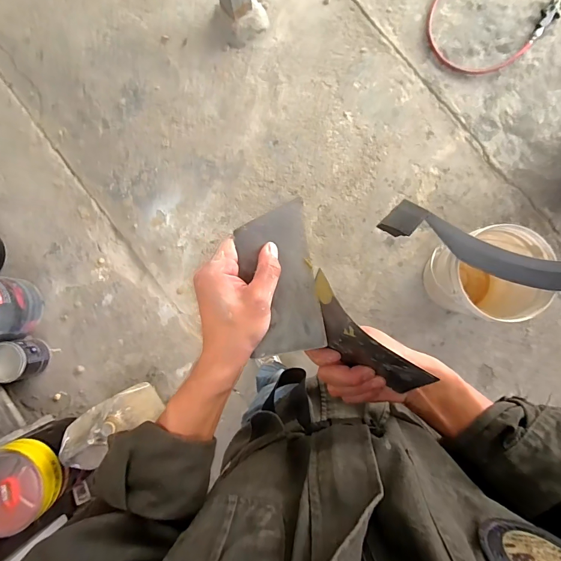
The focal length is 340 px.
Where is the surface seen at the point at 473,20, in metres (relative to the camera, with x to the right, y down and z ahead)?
(0.775, -1.045, 1.364)

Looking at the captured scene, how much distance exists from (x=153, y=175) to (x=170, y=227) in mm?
247

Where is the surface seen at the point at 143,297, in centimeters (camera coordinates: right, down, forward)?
(-59.5, 7.2, 147.4)

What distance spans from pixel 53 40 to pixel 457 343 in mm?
2169

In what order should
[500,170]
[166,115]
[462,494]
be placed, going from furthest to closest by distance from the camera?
[166,115] > [500,170] > [462,494]

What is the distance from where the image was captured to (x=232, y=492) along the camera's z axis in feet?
0.935

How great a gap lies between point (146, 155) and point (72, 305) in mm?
743

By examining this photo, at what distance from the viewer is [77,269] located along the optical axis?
151.7 cm

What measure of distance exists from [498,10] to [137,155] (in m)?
1.588

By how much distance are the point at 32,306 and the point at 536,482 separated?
1.730 metres

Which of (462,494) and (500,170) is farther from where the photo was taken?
(500,170)

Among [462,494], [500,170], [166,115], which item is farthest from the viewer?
[166,115]

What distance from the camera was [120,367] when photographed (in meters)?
1.472

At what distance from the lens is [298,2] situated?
4.737 ft

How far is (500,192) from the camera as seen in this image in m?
1.333

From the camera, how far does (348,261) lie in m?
1.410

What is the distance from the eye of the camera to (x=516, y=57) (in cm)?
134.3

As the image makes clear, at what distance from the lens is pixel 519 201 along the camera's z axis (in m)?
1.355

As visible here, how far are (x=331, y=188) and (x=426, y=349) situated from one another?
768 mm

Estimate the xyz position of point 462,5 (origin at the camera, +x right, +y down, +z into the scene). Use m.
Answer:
(0.727, -1.099, 1.356)

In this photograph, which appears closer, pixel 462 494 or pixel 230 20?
pixel 462 494

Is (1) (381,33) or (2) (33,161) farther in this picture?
(2) (33,161)

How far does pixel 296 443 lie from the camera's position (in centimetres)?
36.4
